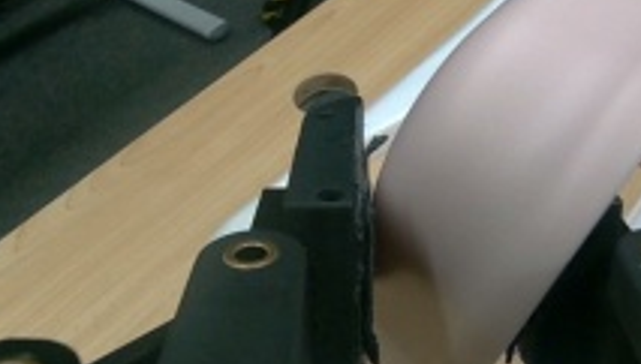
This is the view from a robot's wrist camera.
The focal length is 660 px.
Measured from the camera, the farther of the spot at pixel (185, 10) and the spot at pixel (13, 182) is the spot at pixel (185, 10).
In camera coordinates, the spot at pixel (639, 106) has a depth of 7.2 cm.
The difference in camera distance, the spot at pixel (118, 136) minus the spot at pixel (37, 224), is 105.6 cm.
As the crow flies, the spot at pixel (311, 230) to the spot at pixel (13, 182) is 152.0 cm.
The estimated distance from the spot at pixel (118, 136) to the spot at pixel (185, 10) is 43.1 cm.
The spot at pixel (347, 302) has a depth from the camera of 8.3 cm.
In this image, the depth of the spot at pixel (311, 230) is roughly 8.3 cm.
Measured in 3D, the distance from the spot at pixel (37, 224) to the spot at pixel (639, 106) is 44.8 cm.
